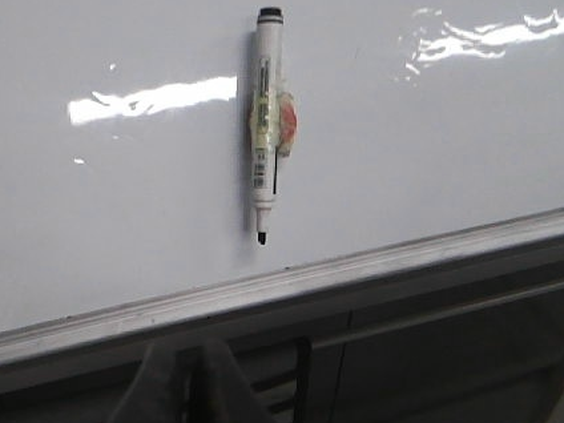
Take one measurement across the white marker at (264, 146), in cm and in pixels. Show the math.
Real size ≈ 13.4 cm
Edges: (262, 244), (267, 7)
Size in the image = √((267 − 262)² + (244 − 7)²) = 237 px
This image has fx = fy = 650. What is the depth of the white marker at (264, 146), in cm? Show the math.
Distance from the camera = focal length × real size ÷ size in the image = 650 × 13.4 ÷ 237 = 36.8 cm
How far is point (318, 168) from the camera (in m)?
0.406
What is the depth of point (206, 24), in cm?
38.4
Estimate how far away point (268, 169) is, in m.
0.374
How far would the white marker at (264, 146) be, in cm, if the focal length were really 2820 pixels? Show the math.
Distance from the camera = focal length × real size ÷ size in the image = 2820 × 13.4 ÷ 237 = 159.4 cm
